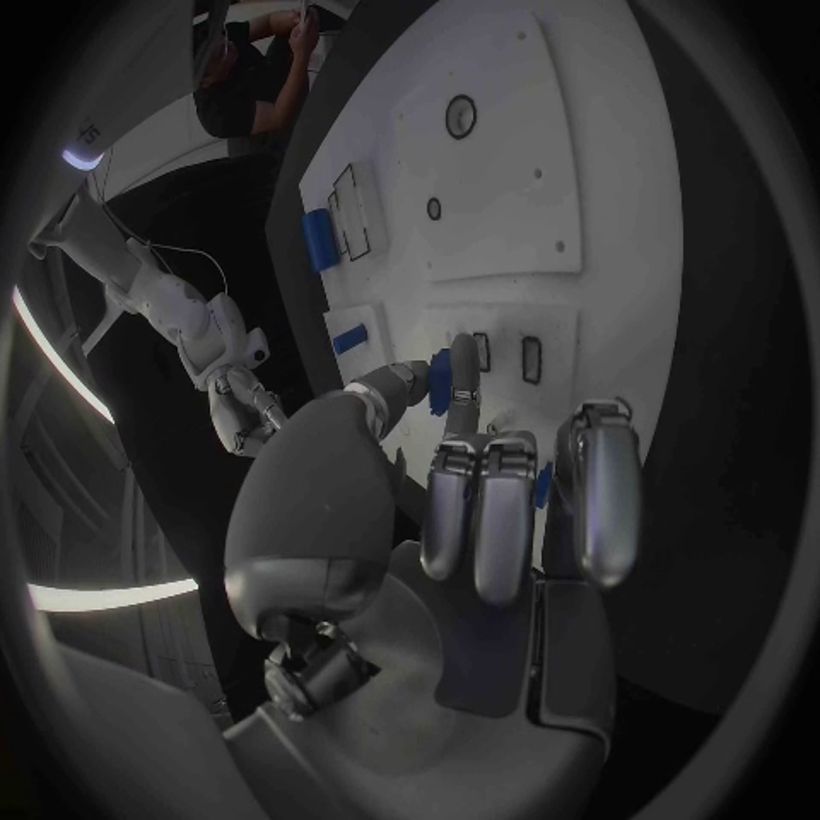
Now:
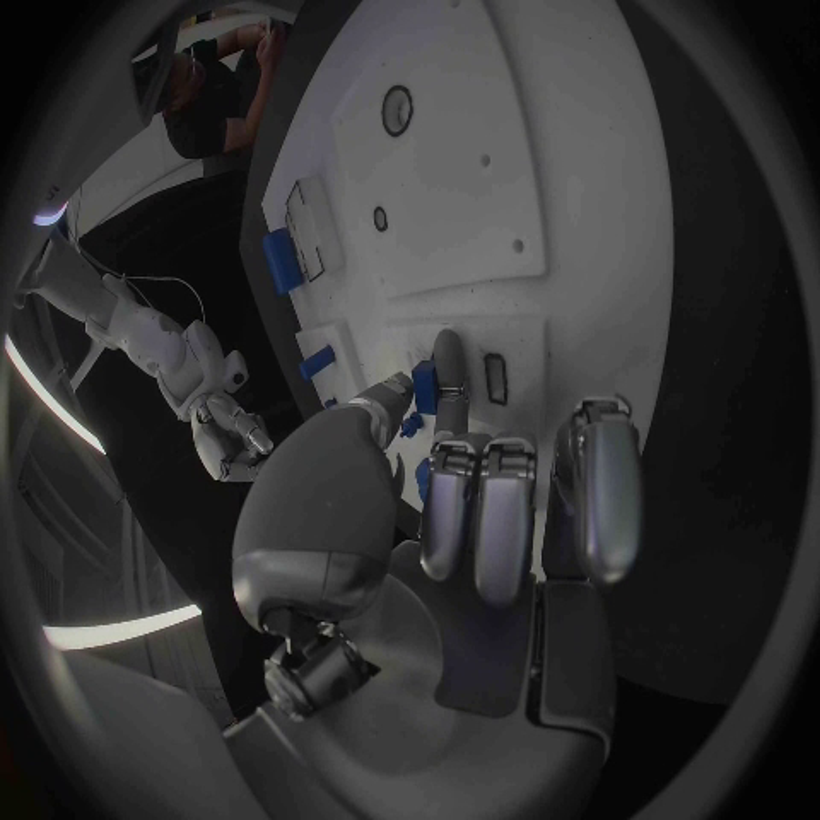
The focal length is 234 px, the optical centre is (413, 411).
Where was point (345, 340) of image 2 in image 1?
[380, 321]
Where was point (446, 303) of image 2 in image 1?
[489, 291]
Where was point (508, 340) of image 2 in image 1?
[545, 326]
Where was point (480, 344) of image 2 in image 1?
[520, 328]
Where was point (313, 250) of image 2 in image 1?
[360, 230]
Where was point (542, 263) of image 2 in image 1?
[579, 263]
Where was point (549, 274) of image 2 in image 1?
[584, 272]
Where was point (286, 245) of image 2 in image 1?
[324, 225]
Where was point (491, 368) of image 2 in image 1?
[527, 349]
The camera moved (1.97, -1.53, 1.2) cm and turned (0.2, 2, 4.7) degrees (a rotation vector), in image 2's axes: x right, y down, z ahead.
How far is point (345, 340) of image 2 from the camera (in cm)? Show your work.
Same point in image 1: (380, 321)
Lens distortion: too large to triangulate
Depth: about 22.7 cm
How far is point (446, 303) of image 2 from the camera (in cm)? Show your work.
Same point in image 1: (489, 291)
Lens distortion: too large to triangulate
Depth: about 12.9 cm
